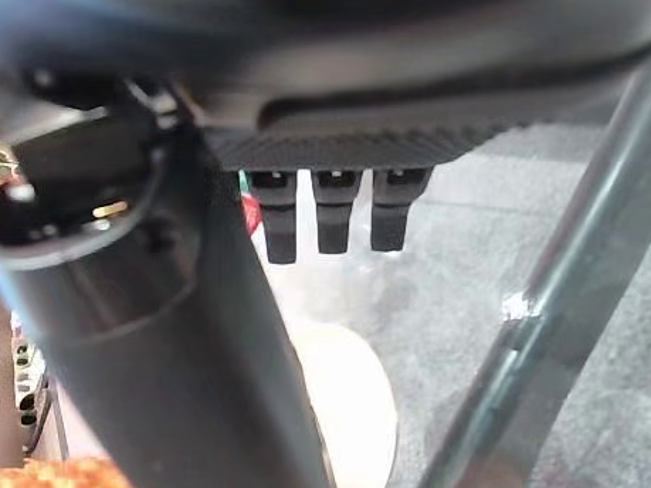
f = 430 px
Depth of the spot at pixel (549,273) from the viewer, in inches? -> 11.3 inches
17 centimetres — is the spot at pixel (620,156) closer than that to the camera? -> No
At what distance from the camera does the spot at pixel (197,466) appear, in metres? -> 0.064 metres
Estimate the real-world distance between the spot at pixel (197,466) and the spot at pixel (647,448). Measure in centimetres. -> 25.3 centimetres
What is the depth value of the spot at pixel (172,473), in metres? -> 0.064 metres
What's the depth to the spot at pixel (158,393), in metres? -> 0.057 metres
